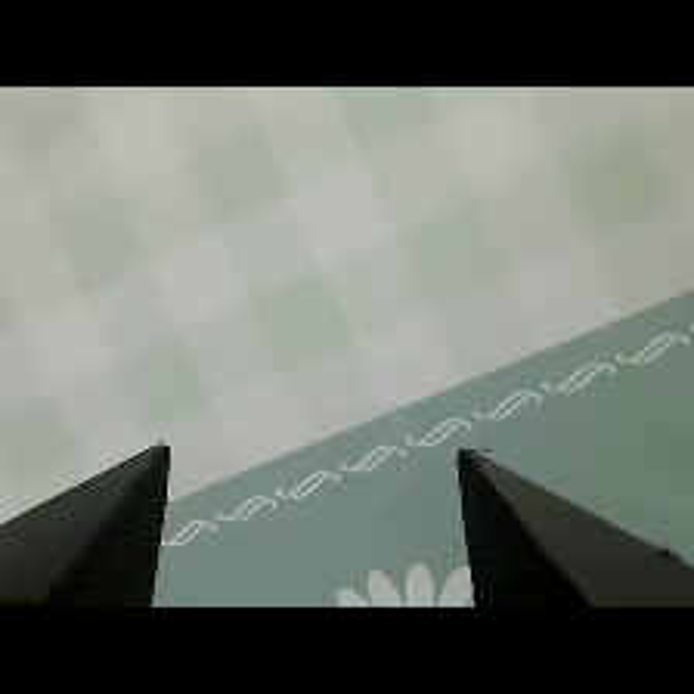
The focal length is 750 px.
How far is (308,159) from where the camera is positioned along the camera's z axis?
0.353 m

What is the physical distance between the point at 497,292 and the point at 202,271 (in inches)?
5.57

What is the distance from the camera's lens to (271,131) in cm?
35.4

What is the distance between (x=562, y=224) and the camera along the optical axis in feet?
1.113

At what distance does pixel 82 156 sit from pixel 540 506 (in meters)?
0.332

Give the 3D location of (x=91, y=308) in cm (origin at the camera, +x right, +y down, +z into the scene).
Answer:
(-11.7, -2.6, 37.5)

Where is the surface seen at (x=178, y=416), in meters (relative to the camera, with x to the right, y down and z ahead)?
(-0.073, 0.029, 0.373)

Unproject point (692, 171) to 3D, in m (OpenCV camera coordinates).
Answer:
(0.163, -0.083, 0.329)

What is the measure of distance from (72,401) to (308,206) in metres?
0.156

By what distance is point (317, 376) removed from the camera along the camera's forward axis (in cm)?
36.1

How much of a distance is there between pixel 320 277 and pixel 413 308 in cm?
4.7

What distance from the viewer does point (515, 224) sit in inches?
13.47

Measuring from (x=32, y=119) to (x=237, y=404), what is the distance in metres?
0.175

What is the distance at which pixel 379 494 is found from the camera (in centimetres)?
36.2

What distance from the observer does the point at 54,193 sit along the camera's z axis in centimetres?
37.2

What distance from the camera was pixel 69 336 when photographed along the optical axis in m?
0.378

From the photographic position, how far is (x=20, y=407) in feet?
1.264

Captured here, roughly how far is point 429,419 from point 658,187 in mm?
147
